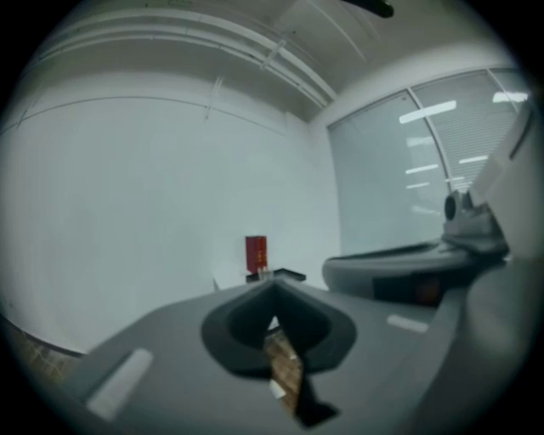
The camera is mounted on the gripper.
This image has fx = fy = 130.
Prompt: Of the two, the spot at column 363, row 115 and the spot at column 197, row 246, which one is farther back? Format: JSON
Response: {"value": "spot at column 363, row 115"}

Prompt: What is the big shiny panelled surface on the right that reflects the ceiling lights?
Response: It looks like a glass window or partition with metal frames.

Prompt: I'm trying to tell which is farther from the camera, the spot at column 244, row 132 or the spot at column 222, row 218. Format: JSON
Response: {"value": "spot at column 244, row 132"}

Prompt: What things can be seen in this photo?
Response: There are grey gripper parts, a small upright item by a plain wall, a glass partition with reflected lights, and pipes or beams near the ceiling.

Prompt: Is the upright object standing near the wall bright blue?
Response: No, the upright object near the wall is red.

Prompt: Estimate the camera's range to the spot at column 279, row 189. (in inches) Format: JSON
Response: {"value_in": 47.7}

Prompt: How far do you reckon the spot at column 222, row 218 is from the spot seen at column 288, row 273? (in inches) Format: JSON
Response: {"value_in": 23.7}

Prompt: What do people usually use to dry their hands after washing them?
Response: A towel

